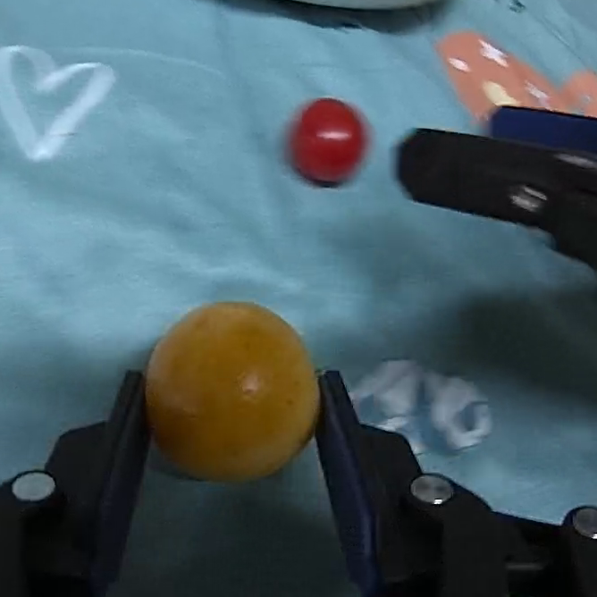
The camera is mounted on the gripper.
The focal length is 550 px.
If the gripper is at the image centre, which way, left or right, must it move in the image to reach the white outline heart? Answer: left
Would an on-camera flash light the white outline heart less strongly than the yellow-orange round fruit near (231, 388)? Answer: yes
If someone viewed this photo upside down, would the yellow-orange round fruit near (231, 388) look lower than the tomato near (328, 139) to them? Answer: no
Turn this picture upside down. Is the yellow-orange round fruit near (231, 388) then on the left or right of the white outline heart? Answer: left
If you set aside whichever of the white outline heart and the yellow-orange round fruit near (231, 388) is farther from the camera, is the white outline heart what remains? Answer: no
In a photo editor, should I drag the yellow-orange round fruit near (231, 388) right or left to bring it horizontally closer to the tomato near (328, 139)? Answer: right
